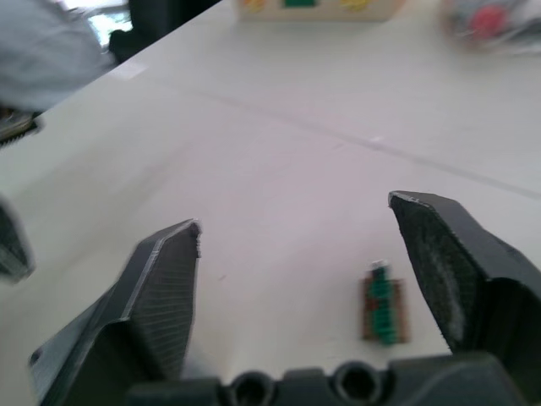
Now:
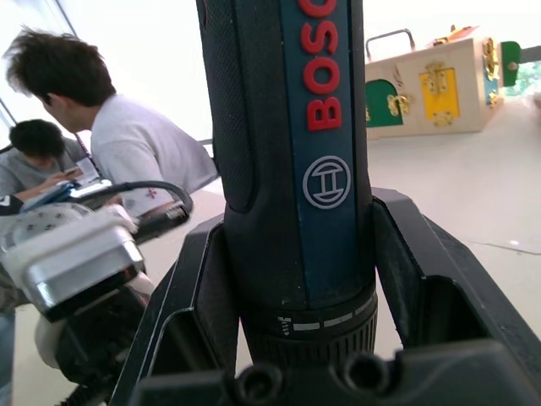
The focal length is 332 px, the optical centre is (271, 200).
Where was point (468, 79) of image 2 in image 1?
out of view
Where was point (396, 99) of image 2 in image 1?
out of view
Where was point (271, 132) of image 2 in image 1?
out of view
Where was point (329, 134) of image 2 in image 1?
moved
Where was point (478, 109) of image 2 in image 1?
out of view
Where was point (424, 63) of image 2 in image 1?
out of view
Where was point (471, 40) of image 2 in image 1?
out of view
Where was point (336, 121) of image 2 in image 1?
moved
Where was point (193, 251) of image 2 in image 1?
on the gripper
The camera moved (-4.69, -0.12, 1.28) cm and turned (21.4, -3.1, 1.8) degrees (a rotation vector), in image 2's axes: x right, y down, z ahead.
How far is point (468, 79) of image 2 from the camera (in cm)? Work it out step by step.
Same point in image 1: out of view, so can't triangulate
Depth by eye ≈ 45.5 cm
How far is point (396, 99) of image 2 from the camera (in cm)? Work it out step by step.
Same point in image 1: out of view, so can't triangulate
Depth by eye ≈ 52.8 cm
